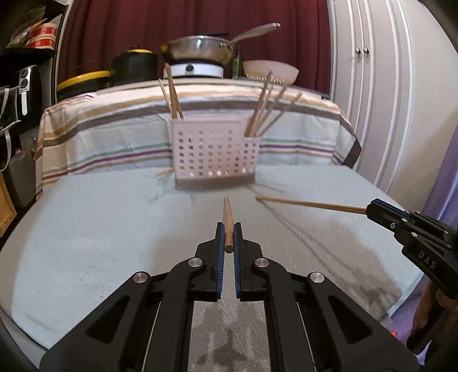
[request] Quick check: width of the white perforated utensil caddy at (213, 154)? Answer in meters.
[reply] 0.182 m
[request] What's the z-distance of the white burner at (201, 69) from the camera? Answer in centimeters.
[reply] 53.8 cm
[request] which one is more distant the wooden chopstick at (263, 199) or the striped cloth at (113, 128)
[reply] The striped cloth
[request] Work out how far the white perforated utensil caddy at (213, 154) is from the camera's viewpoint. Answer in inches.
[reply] 13.8 in
